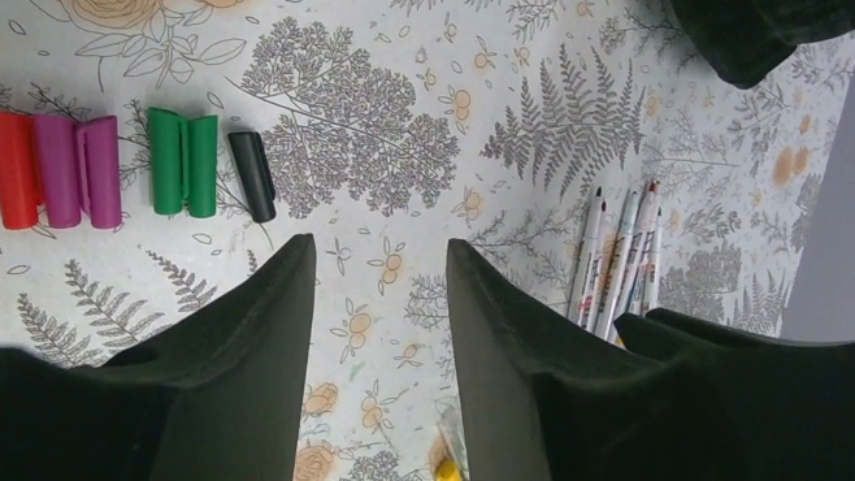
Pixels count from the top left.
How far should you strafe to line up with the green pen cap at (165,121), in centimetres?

8 cm left.

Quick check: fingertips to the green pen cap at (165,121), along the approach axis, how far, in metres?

0.07 m.

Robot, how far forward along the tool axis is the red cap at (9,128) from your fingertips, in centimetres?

5 cm.

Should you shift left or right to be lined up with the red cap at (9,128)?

Left.

